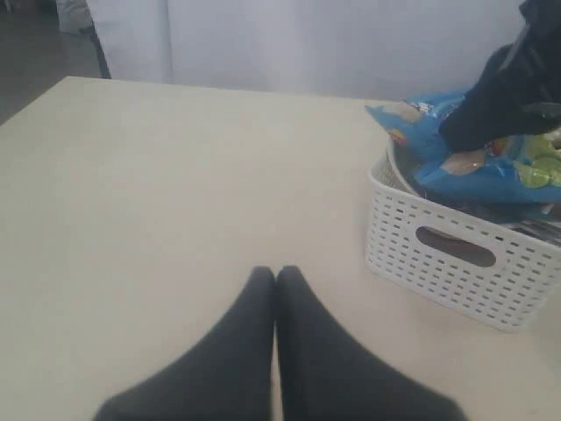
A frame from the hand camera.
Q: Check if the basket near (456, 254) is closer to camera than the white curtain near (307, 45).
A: yes
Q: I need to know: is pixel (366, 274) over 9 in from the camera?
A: yes
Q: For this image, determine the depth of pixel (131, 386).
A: 0.265 m
